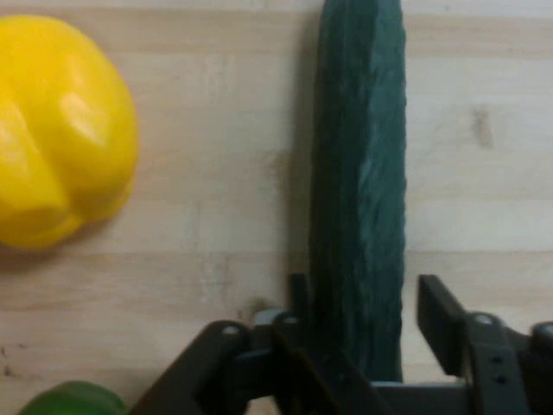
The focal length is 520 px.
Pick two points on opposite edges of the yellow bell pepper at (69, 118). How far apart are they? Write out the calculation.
True size: about 7.6 cm
Edge pixels: (69, 25), (69, 237)
Size in pixels = 237 - 25 = 212 px
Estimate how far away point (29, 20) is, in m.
0.179
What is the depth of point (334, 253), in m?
0.171
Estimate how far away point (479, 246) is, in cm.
23.3
